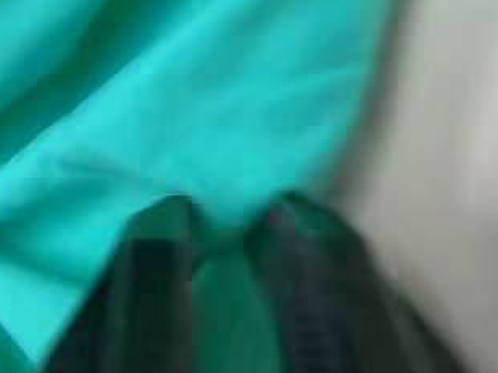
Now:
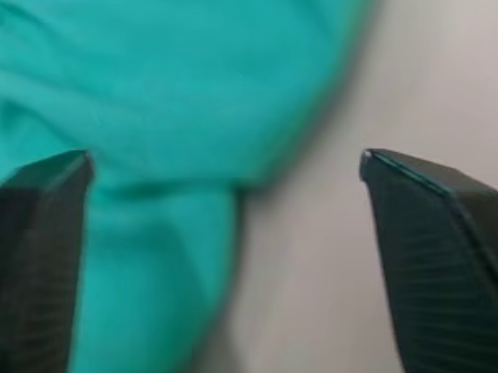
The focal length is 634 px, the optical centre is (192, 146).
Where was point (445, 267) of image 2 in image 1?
on the gripper
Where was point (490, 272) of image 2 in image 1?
on the gripper
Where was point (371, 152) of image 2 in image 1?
on the gripper
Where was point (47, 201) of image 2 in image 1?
on the gripper
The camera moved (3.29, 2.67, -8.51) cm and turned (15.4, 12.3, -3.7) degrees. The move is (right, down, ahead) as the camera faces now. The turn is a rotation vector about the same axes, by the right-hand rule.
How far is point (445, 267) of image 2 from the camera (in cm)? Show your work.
In image 1: it moves with the camera, so can't triangulate
Estimated depth ≈ 7.3 cm
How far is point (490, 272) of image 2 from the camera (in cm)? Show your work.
In image 1: it moves with the camera, so can't triangulate
Estimated depth ≈ 6.5 cm
